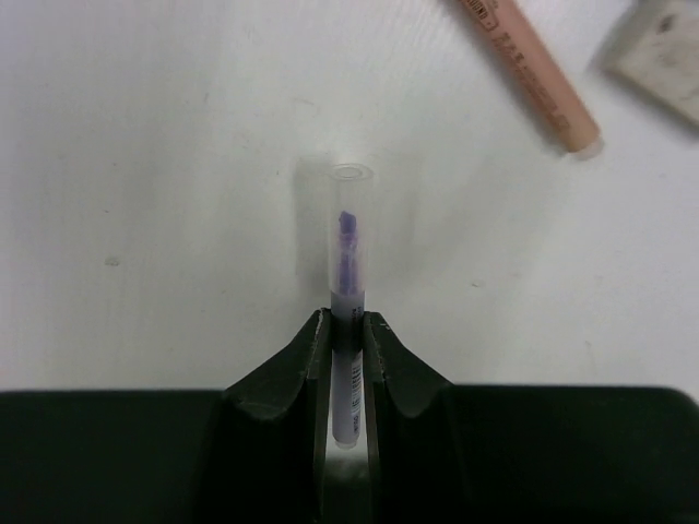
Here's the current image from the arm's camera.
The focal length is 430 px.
camera range to pixel (590, 169): 141 millimetres.
camera range to pixel (163, 264): 144 millimetres.
camera range to pixel (115, 73): 112 millimetres.
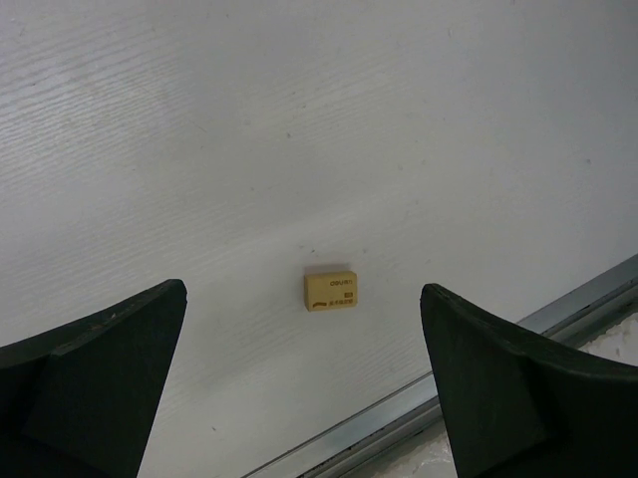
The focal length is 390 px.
camera range to pixel (320, 87): 237 millimetres.
camera range to pixel (218, 194): 231 millimetres.
camera range to pixel (19, 117): 200 millimetres.
